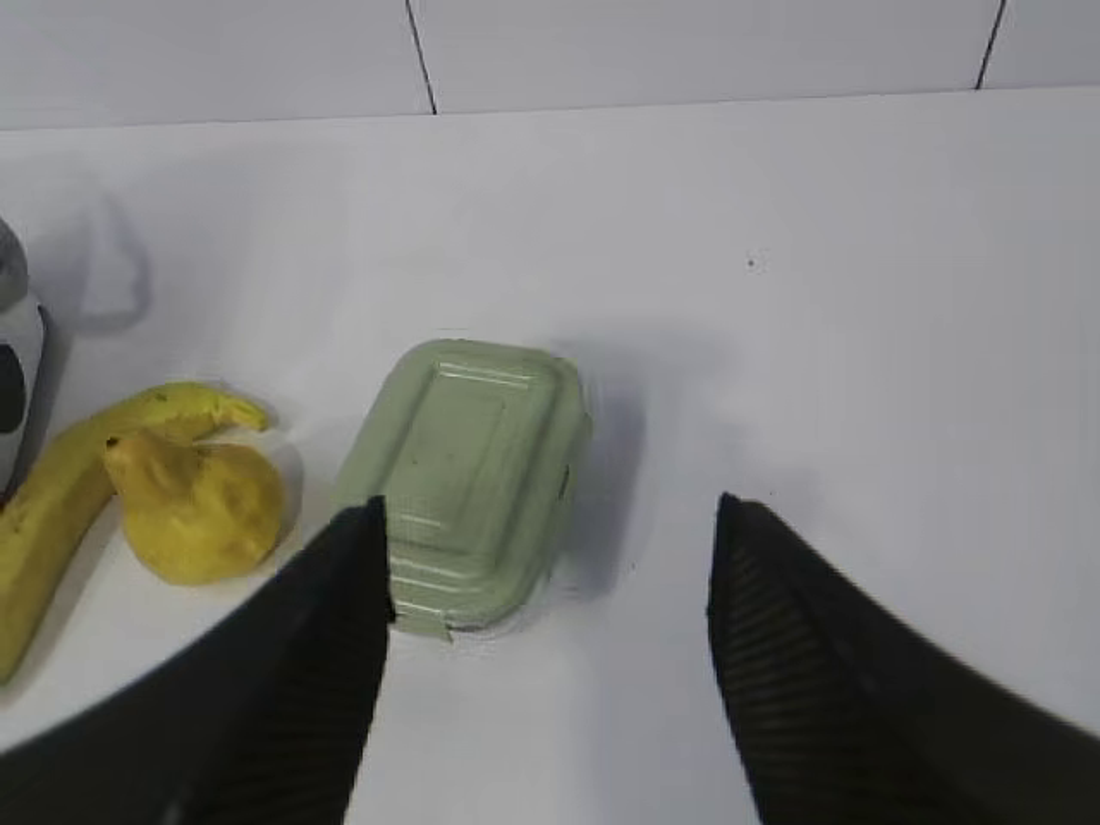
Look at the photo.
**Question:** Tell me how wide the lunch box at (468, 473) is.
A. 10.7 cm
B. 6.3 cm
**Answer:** A.

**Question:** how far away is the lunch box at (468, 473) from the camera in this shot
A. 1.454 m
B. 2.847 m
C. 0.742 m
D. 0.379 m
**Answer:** D.

